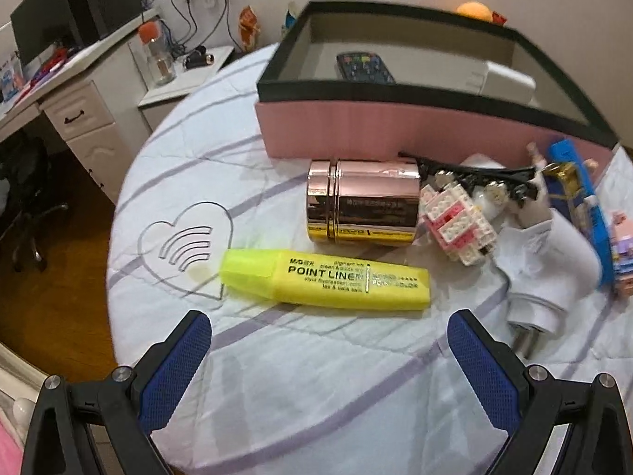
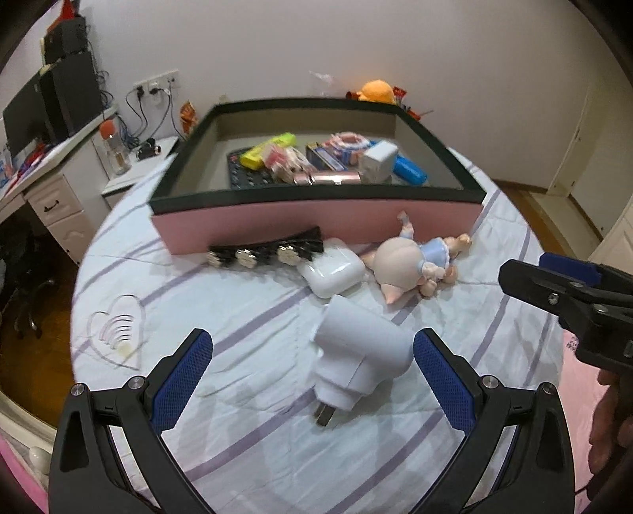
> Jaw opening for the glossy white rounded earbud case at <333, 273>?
4.1 cm
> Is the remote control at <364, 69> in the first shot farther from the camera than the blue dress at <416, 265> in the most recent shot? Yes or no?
yes
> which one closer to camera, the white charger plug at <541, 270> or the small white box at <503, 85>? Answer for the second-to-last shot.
the white charger plug
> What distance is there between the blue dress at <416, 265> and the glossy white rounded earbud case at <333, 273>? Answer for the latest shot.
5.8 cm
